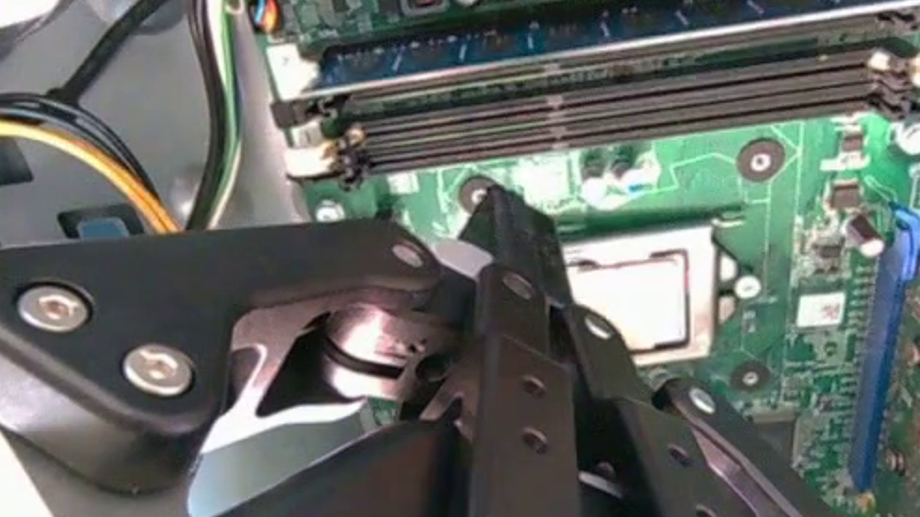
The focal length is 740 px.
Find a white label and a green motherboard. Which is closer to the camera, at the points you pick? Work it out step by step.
White label: pixel (820, 308), depth ≈ 22.0 cm
Green motherboard: pixel (779, 187), depth ≈ 20.0 cm
Comparison: 20.0 < 22.0
Closer: green motherboard
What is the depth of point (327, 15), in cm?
18.3
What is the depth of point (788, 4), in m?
0.152
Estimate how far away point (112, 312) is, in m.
0.077
